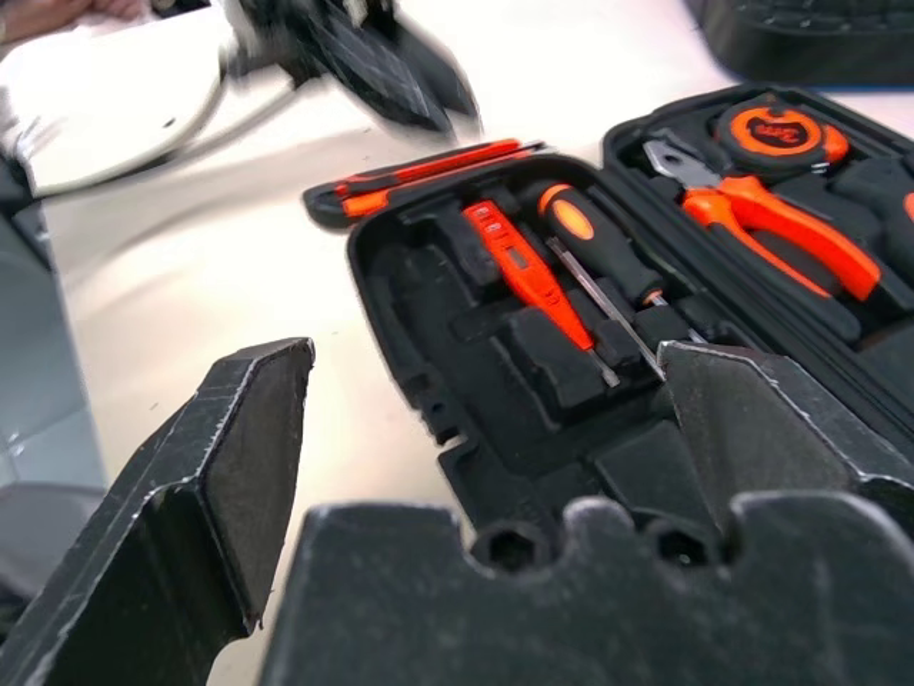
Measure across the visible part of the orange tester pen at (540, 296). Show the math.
Physical size: about 1.7 cm
Opposite edges: (528, 305), (559, 285)
Size in pixels = sqrt((559 - 528)^2 + (305 - 285)^2) = 37 px
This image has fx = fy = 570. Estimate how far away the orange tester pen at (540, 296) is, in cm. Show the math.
Distance = focal length * physical size / size in pixels = 570 * 1.7 / 37 = 26.2 cm
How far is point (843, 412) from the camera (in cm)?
6.6
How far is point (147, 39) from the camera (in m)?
0.501
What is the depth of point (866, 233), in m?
0.249
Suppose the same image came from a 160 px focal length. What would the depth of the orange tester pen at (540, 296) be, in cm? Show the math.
Distance = focal length * physical size / size in pixels = 160 * 1.7 / 37 = 7.4 cm
